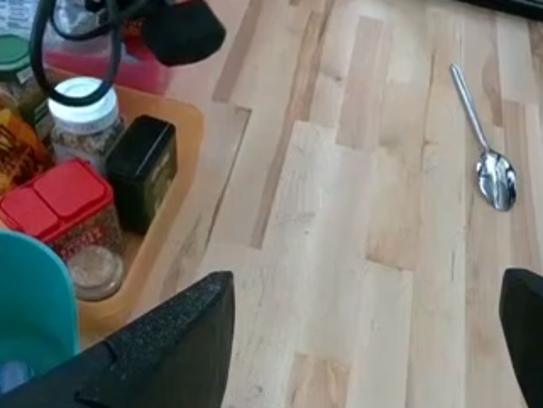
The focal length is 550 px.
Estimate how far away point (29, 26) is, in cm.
45.8
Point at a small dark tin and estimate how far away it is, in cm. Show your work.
Location: (142, 168)
Opposite edges: (118, 212), (164, 121)
Size in the image = sqrt((164 - 118)**2 + (212 - 121)**2) = 102 px
Actual size ~ 7.6 cm
Depth = focal length * actual size / size in the image = 550 * 7.6 / 102 = 41.0 cm
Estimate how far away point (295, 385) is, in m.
0.400
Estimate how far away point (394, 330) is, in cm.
43.8
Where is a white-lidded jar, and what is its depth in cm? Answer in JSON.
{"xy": [82, 115], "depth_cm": 37.4}
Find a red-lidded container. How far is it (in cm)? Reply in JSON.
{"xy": [66, 209], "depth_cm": 35.8}
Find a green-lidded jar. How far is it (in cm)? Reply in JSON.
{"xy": [4, 61], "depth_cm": 39.0}
